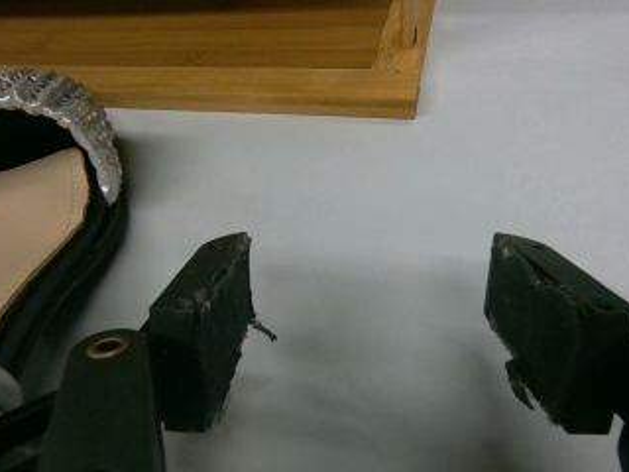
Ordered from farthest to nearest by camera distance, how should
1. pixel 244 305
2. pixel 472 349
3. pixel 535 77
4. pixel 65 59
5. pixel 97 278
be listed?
pixel 65 59 → pixel 535 77 → pixel 97 278 → pixel 472 349 → pixel 244 305

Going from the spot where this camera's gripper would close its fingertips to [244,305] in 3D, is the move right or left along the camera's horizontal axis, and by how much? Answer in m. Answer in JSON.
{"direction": "left", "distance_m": 0.028}

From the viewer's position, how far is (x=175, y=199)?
0.164 metres

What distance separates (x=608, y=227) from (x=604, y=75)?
0.079 m

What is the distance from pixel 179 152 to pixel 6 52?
0.538 feet

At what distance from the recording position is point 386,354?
4.57 inches

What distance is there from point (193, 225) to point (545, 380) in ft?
0.398

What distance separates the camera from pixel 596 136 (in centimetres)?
14.9

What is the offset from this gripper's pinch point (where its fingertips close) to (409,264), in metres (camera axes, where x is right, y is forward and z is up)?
(0.016, 0.019, -0.002)

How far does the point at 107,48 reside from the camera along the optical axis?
0.788ft

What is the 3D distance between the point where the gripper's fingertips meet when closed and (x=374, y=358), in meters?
0.028

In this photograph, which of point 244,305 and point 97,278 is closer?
point 244,305

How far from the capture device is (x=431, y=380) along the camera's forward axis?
0.361ft

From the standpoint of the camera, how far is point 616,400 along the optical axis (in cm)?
6.5

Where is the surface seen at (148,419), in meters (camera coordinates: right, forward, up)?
(-0.020, 0.052, -0.022)

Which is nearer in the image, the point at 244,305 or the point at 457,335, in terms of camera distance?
the point at 244,305

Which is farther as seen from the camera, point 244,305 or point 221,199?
point 221,199

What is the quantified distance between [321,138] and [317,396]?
0.329ft

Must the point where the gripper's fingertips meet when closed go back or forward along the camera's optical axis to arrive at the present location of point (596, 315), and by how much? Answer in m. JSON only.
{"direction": "back", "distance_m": 0.050}

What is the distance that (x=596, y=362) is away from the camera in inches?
2.51

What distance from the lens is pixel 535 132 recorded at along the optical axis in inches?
6.10

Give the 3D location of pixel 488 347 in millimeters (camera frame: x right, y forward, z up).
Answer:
(47, 113, -30)

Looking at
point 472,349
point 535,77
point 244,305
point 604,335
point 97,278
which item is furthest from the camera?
point 535,77

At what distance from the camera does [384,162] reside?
158 mm

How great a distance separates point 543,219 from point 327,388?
85 mm

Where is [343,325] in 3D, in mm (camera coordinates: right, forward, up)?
(8, 123, -26)

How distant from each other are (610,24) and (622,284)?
0.454ft
